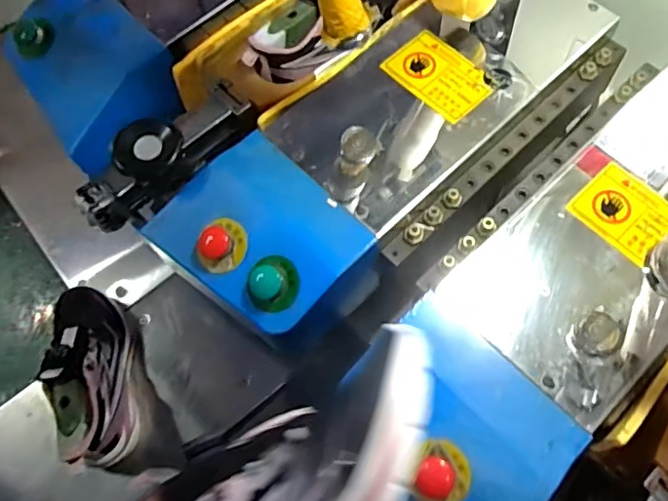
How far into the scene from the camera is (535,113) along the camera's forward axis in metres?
0.65

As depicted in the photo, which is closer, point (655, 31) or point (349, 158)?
point (349, 158)

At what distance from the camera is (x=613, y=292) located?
1.711ft

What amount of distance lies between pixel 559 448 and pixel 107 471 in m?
0.58

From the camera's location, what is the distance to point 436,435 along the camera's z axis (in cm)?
50.4

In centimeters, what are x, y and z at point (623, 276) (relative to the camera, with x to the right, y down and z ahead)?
(28.4, 2.5, 52.6)

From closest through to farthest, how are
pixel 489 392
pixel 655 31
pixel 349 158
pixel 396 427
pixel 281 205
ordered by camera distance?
pixel 396 427 < pixel 489 392 < pixel 281 205 < pixel 349 158 < pixel 655 31

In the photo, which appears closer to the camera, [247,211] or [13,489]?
[247,211]

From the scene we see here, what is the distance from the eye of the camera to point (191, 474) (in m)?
0.35

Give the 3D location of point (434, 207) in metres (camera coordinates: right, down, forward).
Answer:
(0.111, -0.048, 0.606)

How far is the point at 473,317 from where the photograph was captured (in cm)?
52.3

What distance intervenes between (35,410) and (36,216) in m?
0.32

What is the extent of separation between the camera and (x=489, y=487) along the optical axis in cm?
47.5

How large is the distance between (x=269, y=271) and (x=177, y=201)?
0.488 feet

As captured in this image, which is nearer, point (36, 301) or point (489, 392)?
point (489, 392)

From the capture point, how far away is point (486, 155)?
0.63 meters

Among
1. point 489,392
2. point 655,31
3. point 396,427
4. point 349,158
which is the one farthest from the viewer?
point 655,31

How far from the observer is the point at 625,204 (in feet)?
1.83

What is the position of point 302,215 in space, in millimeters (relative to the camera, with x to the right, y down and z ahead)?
(-33, -37, 594)

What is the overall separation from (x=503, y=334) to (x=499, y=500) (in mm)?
145

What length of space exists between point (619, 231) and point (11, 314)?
0.86 m

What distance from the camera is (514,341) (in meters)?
0.52

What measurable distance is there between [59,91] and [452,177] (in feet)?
1.71
